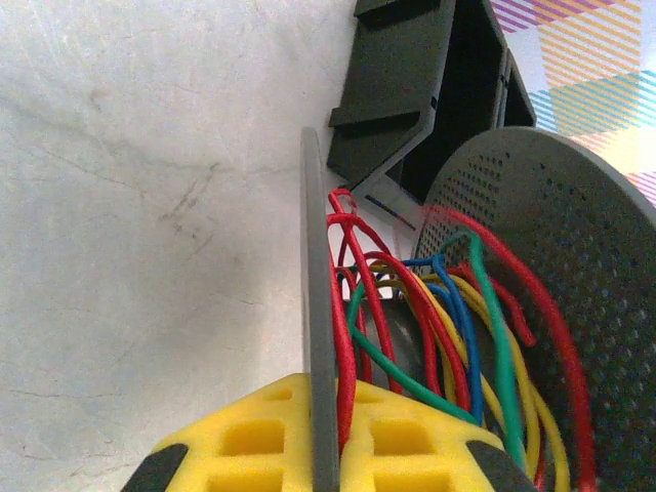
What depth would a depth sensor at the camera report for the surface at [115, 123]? 17.2 cm from the camera.
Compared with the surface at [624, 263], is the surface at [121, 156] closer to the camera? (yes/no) No.
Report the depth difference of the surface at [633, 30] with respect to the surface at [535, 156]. 27.4 cm behind.
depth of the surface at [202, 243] Looks like 20.9 cm.
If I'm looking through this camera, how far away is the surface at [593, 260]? The surface at [593, 260] sits about 10.7 cm away.
